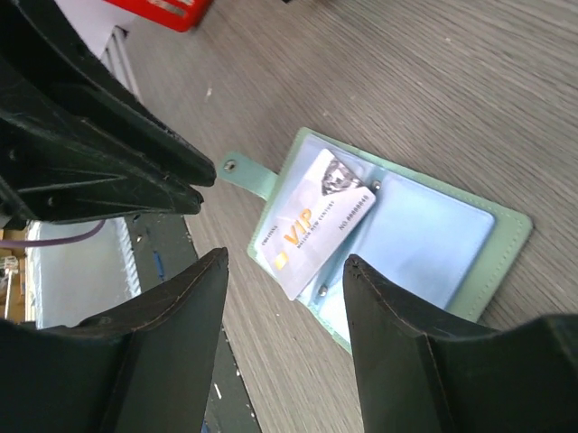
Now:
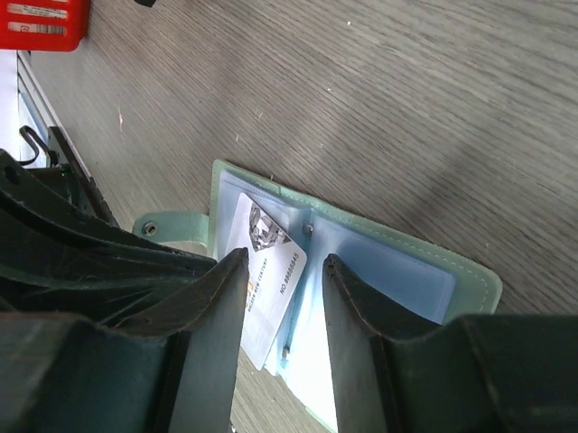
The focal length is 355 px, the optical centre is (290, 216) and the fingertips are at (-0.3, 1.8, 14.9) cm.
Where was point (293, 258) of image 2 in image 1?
[362, 200]
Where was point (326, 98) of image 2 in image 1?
[415, 89]
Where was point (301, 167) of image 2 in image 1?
[379, 138]
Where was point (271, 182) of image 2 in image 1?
[351, 146]
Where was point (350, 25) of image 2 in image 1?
[449, 41]
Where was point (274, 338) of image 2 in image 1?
[315, 273]
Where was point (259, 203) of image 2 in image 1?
[339, 157]
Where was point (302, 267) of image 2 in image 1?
[368, 207]
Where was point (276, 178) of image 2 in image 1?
[354, 145]
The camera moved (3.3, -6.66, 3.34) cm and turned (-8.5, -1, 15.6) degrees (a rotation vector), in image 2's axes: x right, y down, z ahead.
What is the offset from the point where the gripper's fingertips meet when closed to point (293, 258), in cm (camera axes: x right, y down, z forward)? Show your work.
In image 1: (362, 200)
Lens distortion: small
Without the rotation = (362, 200) rotated by (8.5, 1, -15.6) degrees = (356, 127)
Parallax in y = 127 − 258 = -131 px
Pixels from centre = 127 − 216 = -89 px
Depth = (focal length × move down − pixels from centre × move ahead) ÷ parallax = (355 × (-6.66) − (-89) × 3.34) ÷ (-131) = (-2364.3 − (-297.26)) ÷ (-131) = -2067.04 ÷ (-131) = 15.8 cm
Right of the camera = (x − centre x) × depth ÷ focal length = (293 − 290) × 15.8 ÷ 355 = 0.1 cm
Down from the camera = (y − centre y) × depth ÷ focal length = (258 − 216) × 15.8 ÷ 355 = 1.9 cm
Offset = (right, down, depth) − fingertips = (0.1, 1.9, 15.8) − (-0.3, 1.8, 14.9) = (0.4, 0.1, 0.9) cm
Would the fingertips close on that exact spot? yes
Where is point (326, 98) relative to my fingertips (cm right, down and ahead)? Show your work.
In image 1: (415, 89)
Lens distortion: small
Without the rotation = (415, 89) rotated by (8.5, 1, -15.6) degrees = (382, -8)
Parallax in y = -8 − 98 = -106 px
Pixels from centre = -8 − 216 = -224 px
Depth = (focal length × move down − pixels from centre × move ahead) ÷ parallax = (355 × (-6.66) − (-224) × 3.34) ÷ (-106) = (-2364.3 − (-748.16)) ÷ (-106) = -1616.14 ÷ (-106) = 15.2 cm
Right of the camera = (x − centre x) × depth ÷ focal length = (326 − 290) × 15.2 ÷ 355 = 1.5 cm
Down from the camera = (y − centre y) × depth ÷ focal length = (98 − 216) × 15.2 ÷ 355 = -5.1 cm
Offset = (right, down, depth) − fingertips = (1.5, -5.1, 15.2) − (-0.3, 1.8, 14.9) = (1.8, -6.9, 0.3) cm
Would the fingertips close on that exact spot? no
